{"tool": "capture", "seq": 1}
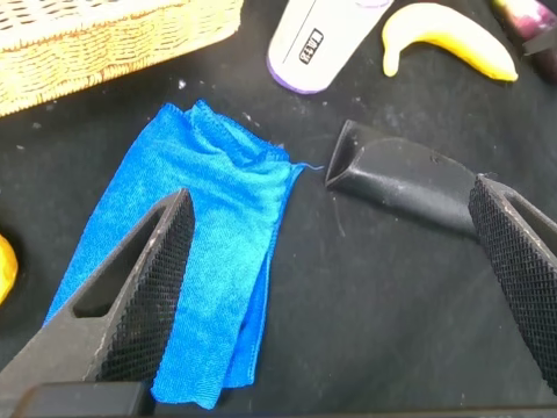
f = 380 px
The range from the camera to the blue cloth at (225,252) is 247 millimetres.
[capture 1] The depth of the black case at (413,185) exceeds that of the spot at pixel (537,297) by 216 millimetres.
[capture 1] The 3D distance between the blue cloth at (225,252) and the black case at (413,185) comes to 163 millimetres.
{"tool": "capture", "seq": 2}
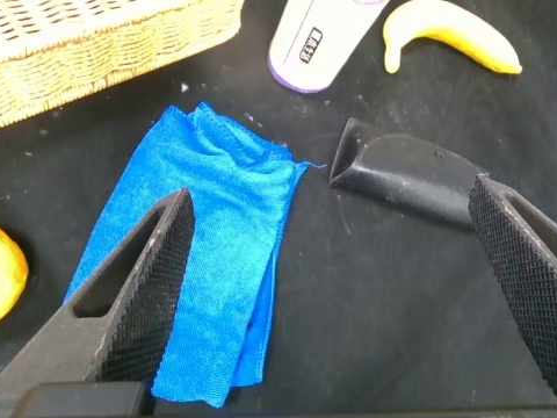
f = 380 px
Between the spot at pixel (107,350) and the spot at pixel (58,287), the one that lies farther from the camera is the spot at pixel (58,287).
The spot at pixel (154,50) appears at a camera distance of 278 millimetres.
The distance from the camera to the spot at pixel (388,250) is 314 millimetres.
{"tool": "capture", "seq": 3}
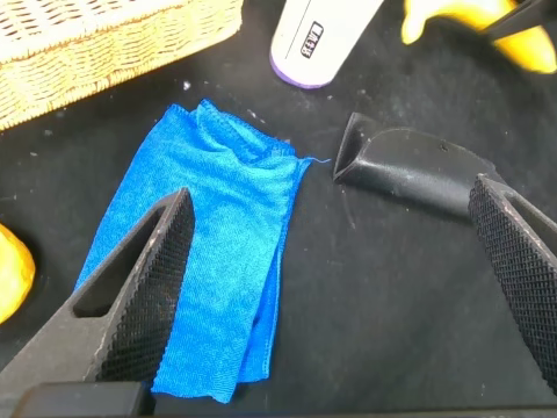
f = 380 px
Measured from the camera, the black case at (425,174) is 300 millimetres away.
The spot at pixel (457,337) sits 304 millimetres from the camera.
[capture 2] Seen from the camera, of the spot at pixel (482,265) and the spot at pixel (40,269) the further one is the spot at pixel (482,265).
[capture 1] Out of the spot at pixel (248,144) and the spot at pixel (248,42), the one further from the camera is the spot at pixel (248,42).
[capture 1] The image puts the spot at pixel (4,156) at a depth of 245 millimetres.
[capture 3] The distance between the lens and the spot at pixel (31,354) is 70 millimetres.
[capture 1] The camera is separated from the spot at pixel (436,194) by 310 millimetres.
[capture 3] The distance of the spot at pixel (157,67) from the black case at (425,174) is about 230 millimetres.
